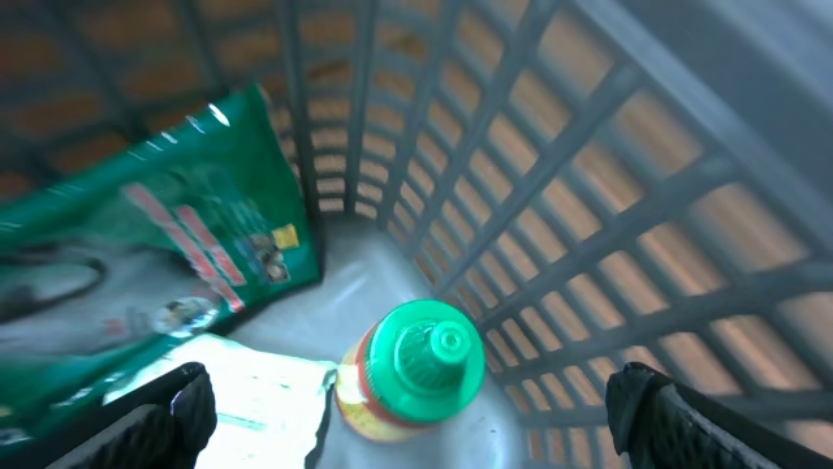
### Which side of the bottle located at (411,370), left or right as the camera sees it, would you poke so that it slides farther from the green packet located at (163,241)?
left

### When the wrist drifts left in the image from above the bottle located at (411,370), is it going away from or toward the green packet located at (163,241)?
toward

